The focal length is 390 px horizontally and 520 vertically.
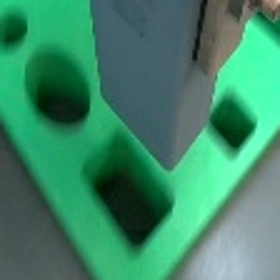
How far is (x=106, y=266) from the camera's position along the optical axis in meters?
0.228

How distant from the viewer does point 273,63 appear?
274mm

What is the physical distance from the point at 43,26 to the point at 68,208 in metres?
0.105

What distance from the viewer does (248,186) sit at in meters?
0.297

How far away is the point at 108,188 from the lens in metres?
0.290

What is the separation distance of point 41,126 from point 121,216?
0.247 feet

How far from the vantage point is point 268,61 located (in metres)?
0.275

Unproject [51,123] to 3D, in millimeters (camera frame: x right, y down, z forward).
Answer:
(-69, -10, 304)

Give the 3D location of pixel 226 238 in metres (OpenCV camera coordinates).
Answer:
(0.060, 0.051, 0.284)

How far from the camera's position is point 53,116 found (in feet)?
1.010

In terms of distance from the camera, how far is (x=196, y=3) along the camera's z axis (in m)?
0.115

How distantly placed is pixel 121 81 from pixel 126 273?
3.59 inches

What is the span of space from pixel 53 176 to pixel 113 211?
2.27 inches

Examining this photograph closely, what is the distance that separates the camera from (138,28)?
138 mm

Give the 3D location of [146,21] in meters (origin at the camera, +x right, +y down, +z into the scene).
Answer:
(0.002, -0.030, 0.131)

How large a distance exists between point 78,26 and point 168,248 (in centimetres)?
13.3

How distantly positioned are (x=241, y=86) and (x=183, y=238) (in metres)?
0.089

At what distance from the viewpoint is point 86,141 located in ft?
0.825
